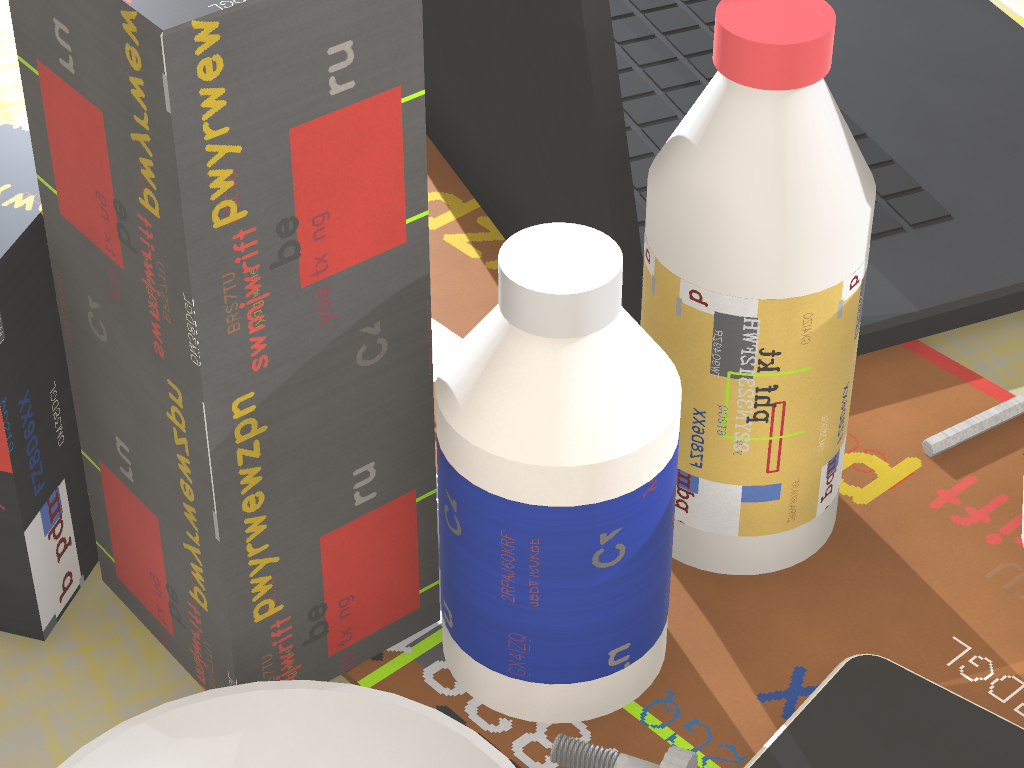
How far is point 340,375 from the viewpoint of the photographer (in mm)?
529

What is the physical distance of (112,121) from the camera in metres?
0.48

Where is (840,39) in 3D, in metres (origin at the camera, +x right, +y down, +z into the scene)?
(0.127, -0.133, 0.838)

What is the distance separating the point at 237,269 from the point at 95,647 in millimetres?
159

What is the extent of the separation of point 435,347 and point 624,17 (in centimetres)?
21.0

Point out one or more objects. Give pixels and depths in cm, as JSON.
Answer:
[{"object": "bottle", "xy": [557, 487], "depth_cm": 52.4}]

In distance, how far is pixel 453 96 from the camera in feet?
2.44

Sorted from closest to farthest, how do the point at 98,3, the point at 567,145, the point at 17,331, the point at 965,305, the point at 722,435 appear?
the point at 98,3, the point at 17,331, the point at 722,435, the point at 567,145, the point at 965,305

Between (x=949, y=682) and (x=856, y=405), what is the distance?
0.12 meters

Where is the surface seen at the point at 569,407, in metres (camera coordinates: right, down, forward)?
(0.014, 0.006, 0.519)

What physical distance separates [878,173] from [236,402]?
1.072ft

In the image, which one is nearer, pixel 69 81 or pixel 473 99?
pixel 69 81

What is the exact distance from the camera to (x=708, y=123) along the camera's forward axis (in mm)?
552

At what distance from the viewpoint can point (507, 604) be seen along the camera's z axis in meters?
0.55

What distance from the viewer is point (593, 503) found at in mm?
528

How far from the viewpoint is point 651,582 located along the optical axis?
560mm

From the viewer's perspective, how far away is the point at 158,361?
20.33 inches

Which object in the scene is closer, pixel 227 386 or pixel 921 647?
pixel 227 386
